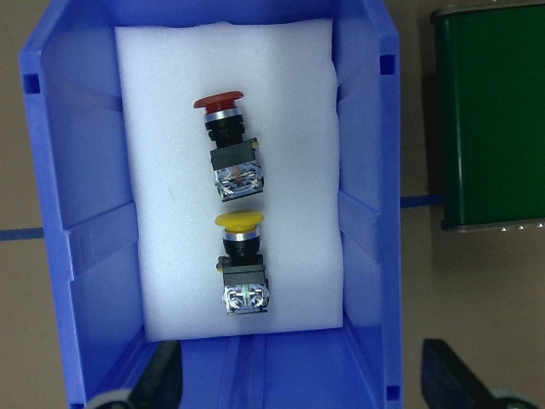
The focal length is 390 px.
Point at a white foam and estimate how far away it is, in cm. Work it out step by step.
Pixel: (278, 64)
Edge pixels: (223, 23), (247, 332)
Span in the image = √((247 - 223)² + (332 - 23)²) = 310 px
True span ≈ 25.6 cm
Depth = focal length × true span / span in the image = 390 × 25.6 / 310 = 32.2 cm
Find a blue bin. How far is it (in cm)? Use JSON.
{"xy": [347, 366], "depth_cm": 29.9}
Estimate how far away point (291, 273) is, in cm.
33.9
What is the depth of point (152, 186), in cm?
32.6
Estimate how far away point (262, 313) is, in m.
0.343
